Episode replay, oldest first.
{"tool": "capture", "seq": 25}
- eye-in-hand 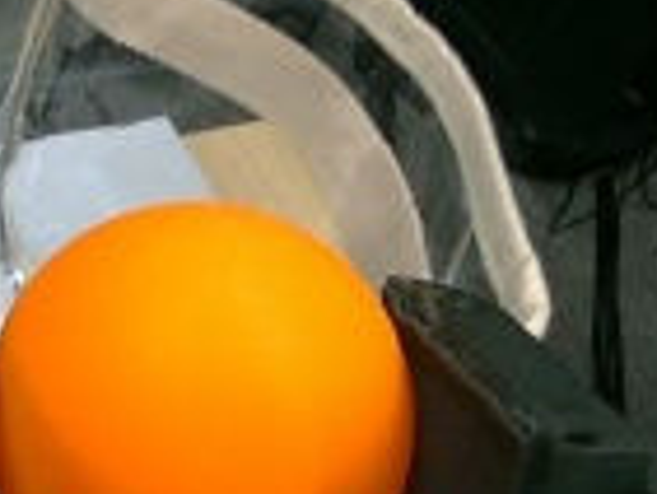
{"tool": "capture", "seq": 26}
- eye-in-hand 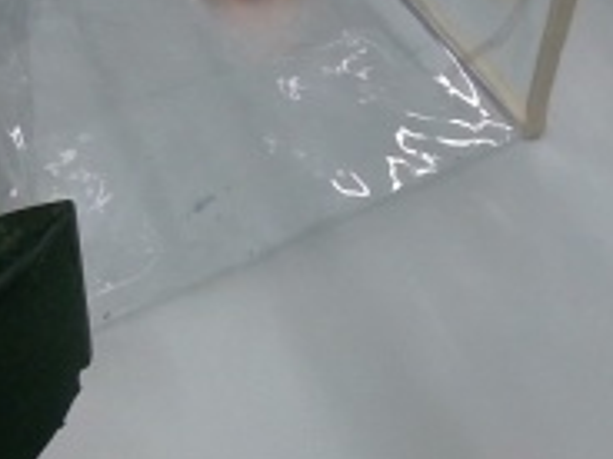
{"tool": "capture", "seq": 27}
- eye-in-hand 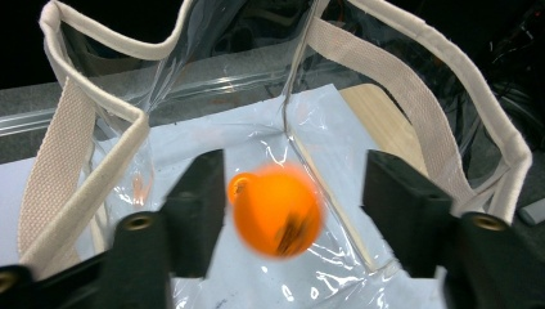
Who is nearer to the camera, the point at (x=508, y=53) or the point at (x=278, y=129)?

The point at (x=278, y=129).

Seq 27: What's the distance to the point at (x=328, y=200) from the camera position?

Approx. 33.1 cm.

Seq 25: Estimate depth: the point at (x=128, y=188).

Approx. 46.3 cm.

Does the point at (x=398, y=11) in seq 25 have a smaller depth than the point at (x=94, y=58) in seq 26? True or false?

True.

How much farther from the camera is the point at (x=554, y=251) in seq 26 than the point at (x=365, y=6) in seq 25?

4.7 cm.

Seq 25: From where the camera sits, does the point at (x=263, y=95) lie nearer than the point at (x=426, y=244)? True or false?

False.

